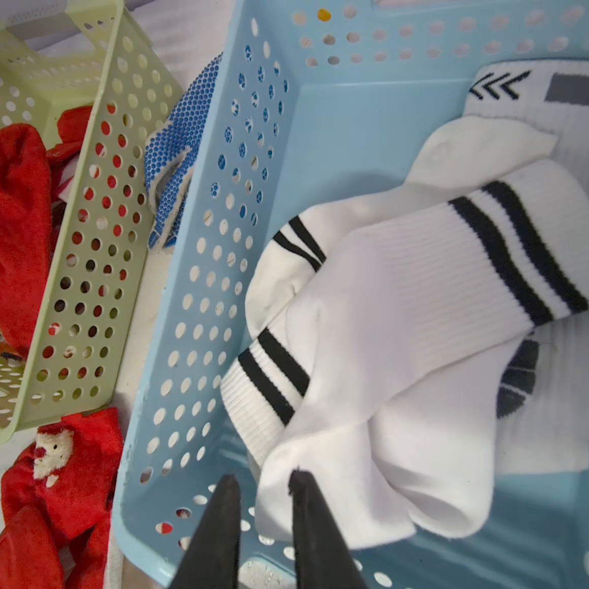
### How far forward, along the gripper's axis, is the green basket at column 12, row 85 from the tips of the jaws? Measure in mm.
339 millimeters.

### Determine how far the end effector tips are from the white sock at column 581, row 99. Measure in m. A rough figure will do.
0.23 meters.

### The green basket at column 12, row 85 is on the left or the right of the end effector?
Left.

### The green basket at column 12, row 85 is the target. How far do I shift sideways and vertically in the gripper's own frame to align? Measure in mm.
260 millimeters left, 113 millimeters up.

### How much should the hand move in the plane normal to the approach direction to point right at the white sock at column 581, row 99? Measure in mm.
159 millimeters right, 94 millimeters up.

